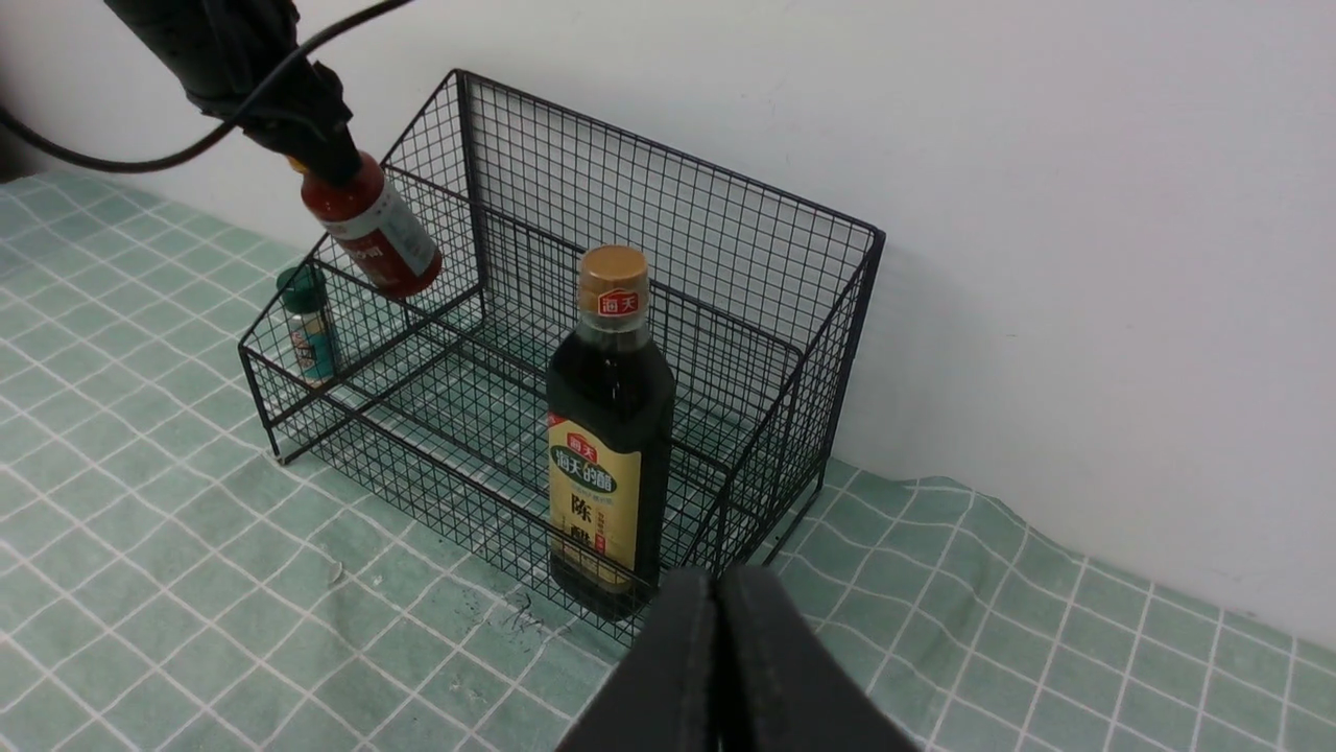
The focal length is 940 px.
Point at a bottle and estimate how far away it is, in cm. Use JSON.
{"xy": [368, 220], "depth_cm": 59.0}
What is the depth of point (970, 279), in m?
0.631
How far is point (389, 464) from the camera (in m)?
0.746
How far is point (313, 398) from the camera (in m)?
0.746
